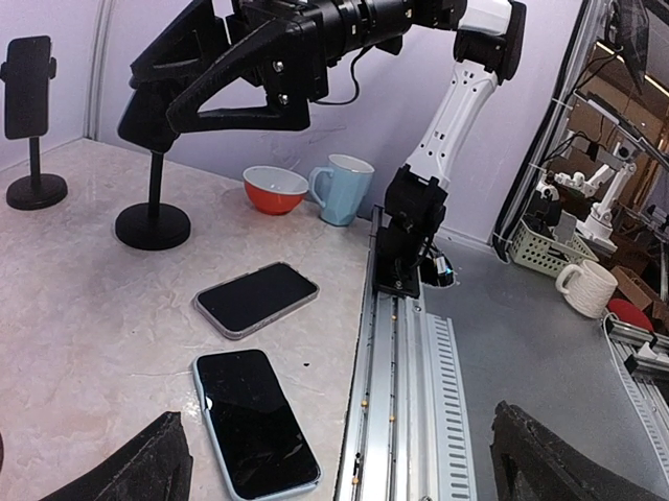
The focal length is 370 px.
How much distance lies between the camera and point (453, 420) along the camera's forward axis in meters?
0.341

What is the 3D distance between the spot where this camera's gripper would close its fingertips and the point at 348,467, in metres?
0.221

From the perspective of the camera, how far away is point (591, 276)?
60.3 cm

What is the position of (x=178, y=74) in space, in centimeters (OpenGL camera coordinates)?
(-11.8, 13.2, -23.8)

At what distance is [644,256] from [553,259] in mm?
3537

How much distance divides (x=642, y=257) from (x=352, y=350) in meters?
4.074

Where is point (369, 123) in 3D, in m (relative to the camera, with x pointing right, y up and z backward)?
(0.067, 0.254, -0.705)

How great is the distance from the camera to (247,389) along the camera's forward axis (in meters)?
0.302

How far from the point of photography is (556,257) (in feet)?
2.309

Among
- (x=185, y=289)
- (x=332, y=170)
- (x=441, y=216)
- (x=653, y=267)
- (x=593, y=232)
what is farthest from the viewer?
(x=653, y=267)

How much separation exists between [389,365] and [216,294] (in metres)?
0.208

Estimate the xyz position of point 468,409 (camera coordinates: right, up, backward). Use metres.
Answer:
(0.144, -0.172, -0.358)

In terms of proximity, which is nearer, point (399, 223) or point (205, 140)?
point (399, 223)

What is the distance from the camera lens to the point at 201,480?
227 mm

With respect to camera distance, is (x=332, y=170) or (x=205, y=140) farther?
(x=205, y=140)

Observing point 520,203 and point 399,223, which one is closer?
point 399,223

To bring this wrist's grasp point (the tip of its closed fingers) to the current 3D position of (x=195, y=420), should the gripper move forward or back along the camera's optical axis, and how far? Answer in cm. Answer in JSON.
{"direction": "forward", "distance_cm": 17.7}

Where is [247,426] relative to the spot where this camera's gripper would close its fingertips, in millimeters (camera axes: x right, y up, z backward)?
(-73, -92, -177)

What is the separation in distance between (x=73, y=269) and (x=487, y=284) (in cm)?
63.9

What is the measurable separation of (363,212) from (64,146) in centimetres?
68.8

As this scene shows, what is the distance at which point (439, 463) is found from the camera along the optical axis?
29.1cm

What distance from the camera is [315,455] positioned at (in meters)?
0.275

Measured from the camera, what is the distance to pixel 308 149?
747 millimetres

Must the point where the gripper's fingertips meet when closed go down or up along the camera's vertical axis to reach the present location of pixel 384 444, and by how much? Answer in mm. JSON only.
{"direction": "down", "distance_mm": 124}

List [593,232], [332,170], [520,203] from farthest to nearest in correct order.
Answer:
[593,232], [520,203], [332,170]

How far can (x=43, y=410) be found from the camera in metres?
0.217

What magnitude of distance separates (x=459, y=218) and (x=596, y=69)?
43.9cm
